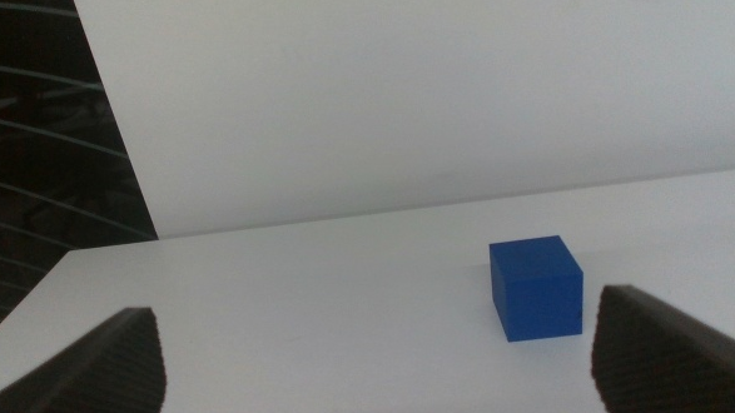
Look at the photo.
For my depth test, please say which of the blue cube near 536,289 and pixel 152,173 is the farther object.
pixel 152,173
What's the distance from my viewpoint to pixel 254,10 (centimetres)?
55.1 cm
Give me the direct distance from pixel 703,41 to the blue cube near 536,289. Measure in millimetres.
368 mm
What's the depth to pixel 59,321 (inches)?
19.5 in
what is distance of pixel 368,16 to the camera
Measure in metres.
0.555 m
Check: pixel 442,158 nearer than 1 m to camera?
yes
